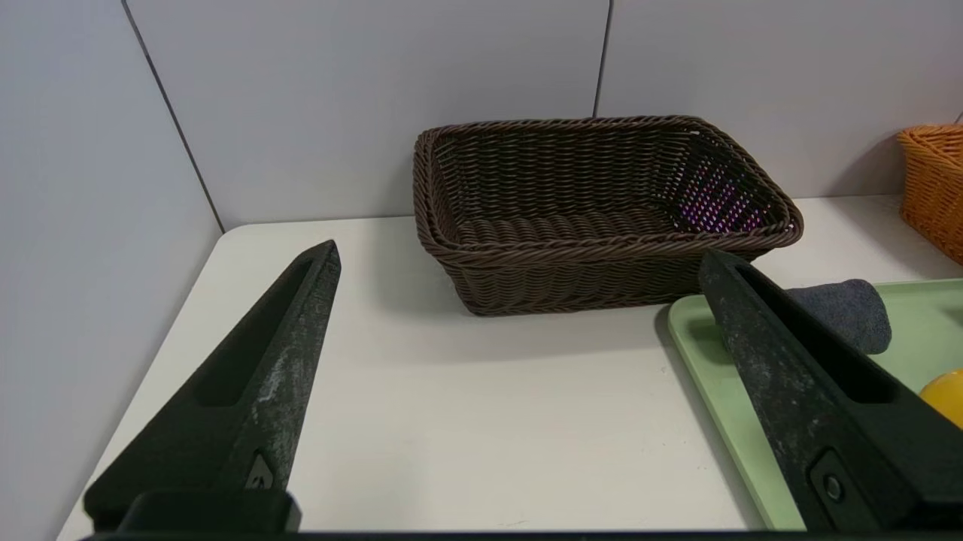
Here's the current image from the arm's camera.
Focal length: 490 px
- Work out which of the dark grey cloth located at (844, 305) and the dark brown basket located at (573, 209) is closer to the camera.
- The dark grey cloth.
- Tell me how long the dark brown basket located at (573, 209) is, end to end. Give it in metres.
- 0.294 m.
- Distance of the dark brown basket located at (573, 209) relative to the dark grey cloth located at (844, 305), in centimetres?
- 25.5 cm.
